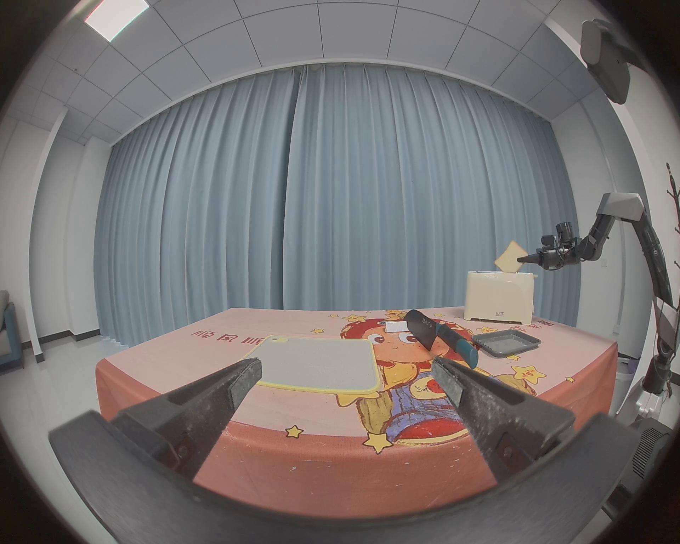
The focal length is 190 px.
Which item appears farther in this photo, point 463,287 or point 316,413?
point 463,287

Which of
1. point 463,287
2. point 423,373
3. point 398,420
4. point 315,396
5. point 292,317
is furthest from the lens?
point 463,287

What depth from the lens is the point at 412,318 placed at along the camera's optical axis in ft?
1.458

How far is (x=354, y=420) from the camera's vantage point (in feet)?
0.584

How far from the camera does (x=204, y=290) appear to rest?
114.5 cm

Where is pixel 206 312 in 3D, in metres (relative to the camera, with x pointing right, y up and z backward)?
(-0.972, -0.310, -1.152)

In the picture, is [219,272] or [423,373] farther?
[219,272]

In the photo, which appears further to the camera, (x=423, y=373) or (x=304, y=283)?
(x=304, y=283)

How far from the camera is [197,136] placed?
1.179 meters

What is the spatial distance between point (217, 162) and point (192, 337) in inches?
56.29

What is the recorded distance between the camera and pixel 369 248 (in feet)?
3.810

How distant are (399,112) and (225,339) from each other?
1.791m

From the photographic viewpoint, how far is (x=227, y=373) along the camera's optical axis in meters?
0.072

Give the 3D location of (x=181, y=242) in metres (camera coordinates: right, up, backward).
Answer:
(-1.245, 0.225, -1.163)

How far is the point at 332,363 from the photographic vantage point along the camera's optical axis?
0.315m

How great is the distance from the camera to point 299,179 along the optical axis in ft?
3.820

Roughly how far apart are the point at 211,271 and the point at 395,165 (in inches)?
59.72

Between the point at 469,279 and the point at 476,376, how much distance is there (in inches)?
22.72

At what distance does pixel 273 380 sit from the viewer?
0.832ft

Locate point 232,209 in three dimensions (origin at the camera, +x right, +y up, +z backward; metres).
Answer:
(-0.766, 0.436, -1.171)

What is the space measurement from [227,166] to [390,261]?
1414mm

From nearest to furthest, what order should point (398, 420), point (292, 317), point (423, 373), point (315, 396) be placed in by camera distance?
point (398, 420), point (315, 396), point (423, 373), point (292, 317)

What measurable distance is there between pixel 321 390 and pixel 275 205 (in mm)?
1167
